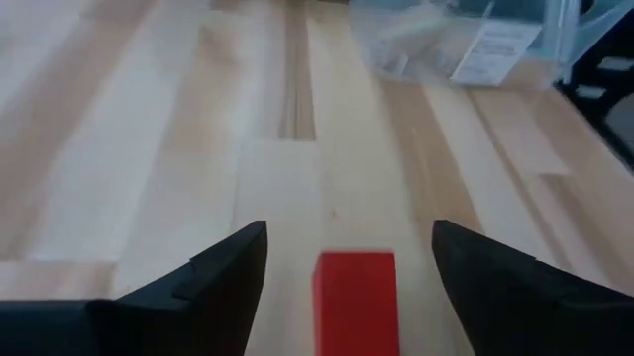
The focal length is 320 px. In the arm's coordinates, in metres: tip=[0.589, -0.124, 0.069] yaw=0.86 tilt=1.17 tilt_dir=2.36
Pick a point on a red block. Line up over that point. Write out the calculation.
Red block: pixel (356, 301)
Going straight down, the gripper lands at: (336, 272)
Error right in the picture ~ 0.007 m
Error up in the picture ~ -0.010 m
Picture right, in the arm's axes = (cos(yaw), sin(yaw)) = (cos(0.86), sin(0.86)) = (0.652, 0.758)
Picture up, in the arm's axes = (-sin(yaw), cos(yaw)) = (-0.758, 0.652)
Move = error right * picture right + error up * picture up = 0.007 * (0.652, 0.758) + (-0.010) * (-0.758, 0.652) = (0.012, -0.001) m
Goal = tip + move = (0.589, -0.124) + (0.012, -0.001) = (0.601, -0.125) m
Distance to move = sqrt(0.012**2 + (-0.001)**2) = 0.012 m
Lined up to begin with (within 0.02 m)? 0.012 < 0.02, so yes
